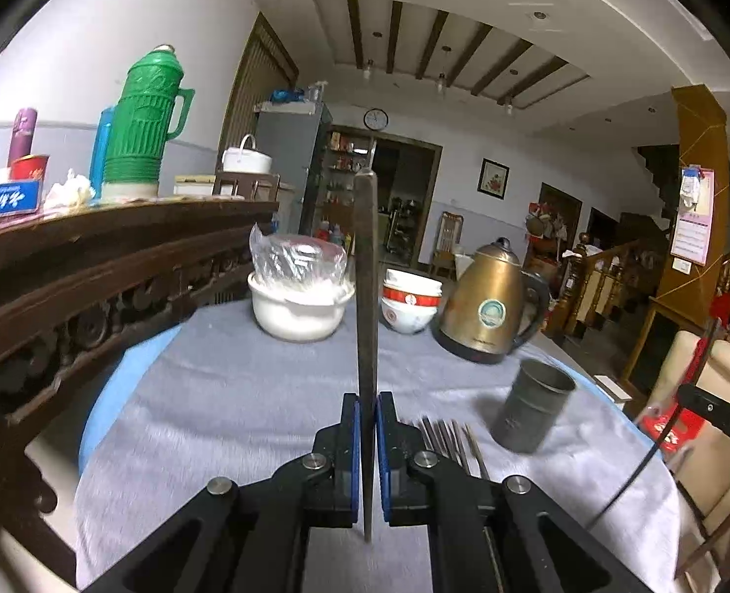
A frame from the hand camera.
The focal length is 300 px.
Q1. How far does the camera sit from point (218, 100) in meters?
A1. 1.79 metres

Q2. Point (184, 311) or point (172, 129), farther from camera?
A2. Point (172, 129)

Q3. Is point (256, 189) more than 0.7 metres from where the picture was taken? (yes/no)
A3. Yes

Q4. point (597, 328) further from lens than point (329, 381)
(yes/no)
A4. Yes

